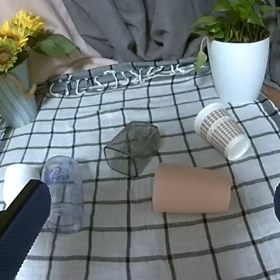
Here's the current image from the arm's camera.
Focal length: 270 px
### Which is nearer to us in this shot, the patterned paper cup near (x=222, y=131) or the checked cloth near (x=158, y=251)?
The checked cloth

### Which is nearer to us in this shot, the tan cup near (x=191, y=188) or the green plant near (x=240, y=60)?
The tan cup

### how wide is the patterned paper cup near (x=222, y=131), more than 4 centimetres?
Yes

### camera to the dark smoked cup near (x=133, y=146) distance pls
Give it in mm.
Approx. 529 millimetres

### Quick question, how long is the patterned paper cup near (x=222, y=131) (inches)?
Approx. 4.3 inches

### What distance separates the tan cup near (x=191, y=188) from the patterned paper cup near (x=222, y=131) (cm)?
Approx. 13.6 centimetres

